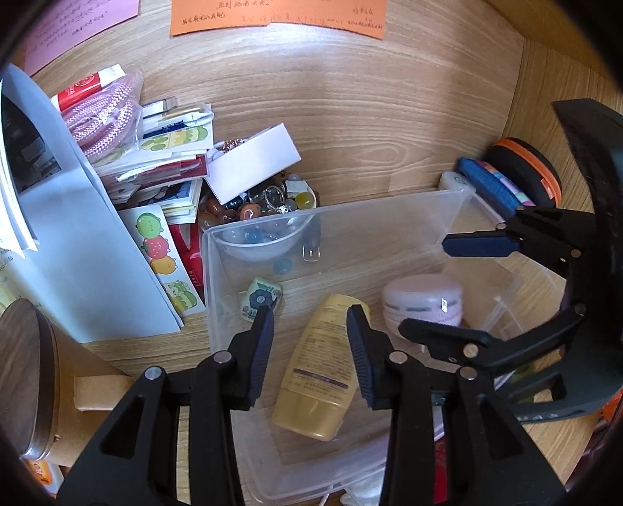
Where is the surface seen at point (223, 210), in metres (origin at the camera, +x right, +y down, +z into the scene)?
(-0.070, -0.033, 0.180)

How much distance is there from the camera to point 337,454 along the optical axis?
0.117 meters

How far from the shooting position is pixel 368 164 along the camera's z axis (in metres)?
0.288

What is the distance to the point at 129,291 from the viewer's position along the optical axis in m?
0.133

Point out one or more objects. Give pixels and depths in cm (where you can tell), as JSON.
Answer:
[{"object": "clear plastic bin", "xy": [389, 218]}, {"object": "yellow tube", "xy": [317, 370], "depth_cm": 13.5}, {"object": "wooden counter", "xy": [370, 117], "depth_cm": 24.0}, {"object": "pink round case", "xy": [423, 298], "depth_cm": 14.5}]

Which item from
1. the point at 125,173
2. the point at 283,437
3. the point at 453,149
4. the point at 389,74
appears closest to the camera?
the point at 125,173

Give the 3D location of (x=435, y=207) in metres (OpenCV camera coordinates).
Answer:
(0.123, -0.045, 0.212)

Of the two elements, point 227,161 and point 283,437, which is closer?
point 283,437

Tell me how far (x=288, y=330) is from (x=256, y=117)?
0.198 metres

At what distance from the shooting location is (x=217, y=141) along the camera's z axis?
20.4cm

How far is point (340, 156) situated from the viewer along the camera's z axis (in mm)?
266

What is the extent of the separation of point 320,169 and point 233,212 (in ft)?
0.433

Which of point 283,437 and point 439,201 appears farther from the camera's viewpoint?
point 439,201

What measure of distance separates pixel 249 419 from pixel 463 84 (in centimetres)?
45.5

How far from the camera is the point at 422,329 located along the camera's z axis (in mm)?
114

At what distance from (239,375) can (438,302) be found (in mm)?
133

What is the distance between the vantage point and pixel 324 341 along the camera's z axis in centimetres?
14.8

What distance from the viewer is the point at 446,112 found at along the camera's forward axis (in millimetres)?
260
